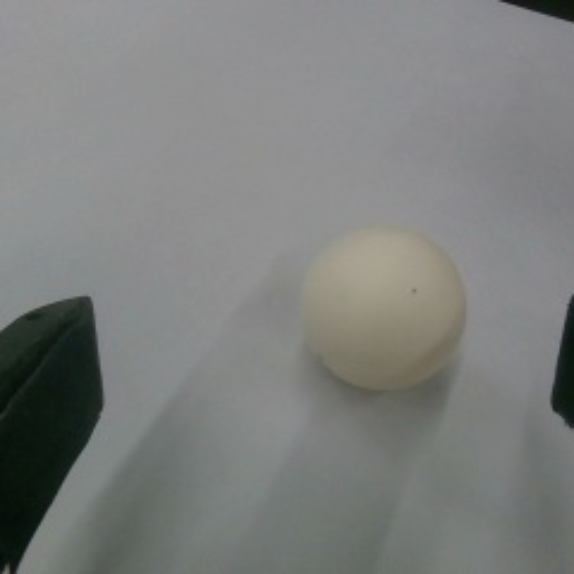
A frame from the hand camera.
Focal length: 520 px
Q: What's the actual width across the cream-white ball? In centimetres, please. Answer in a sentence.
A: I'd put it at 3.7 centimetres.
